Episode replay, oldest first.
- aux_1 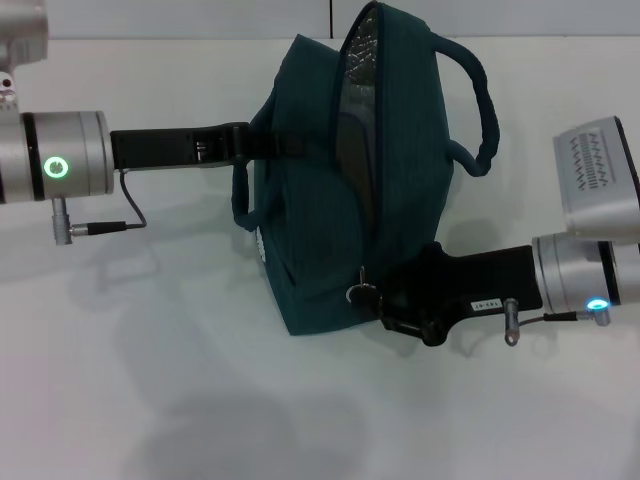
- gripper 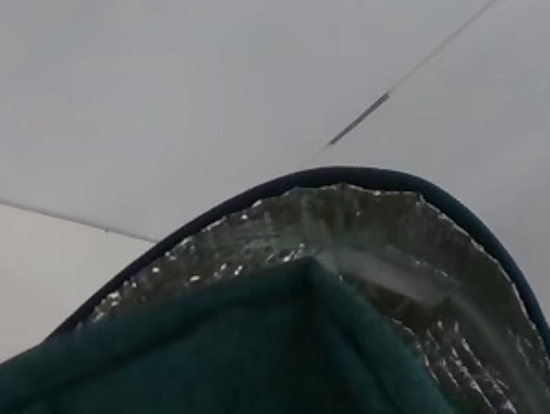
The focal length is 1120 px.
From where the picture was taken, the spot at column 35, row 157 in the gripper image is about 20 inches away.
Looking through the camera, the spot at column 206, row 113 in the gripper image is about 21 inches away.
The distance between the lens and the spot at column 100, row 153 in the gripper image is 20 inches.
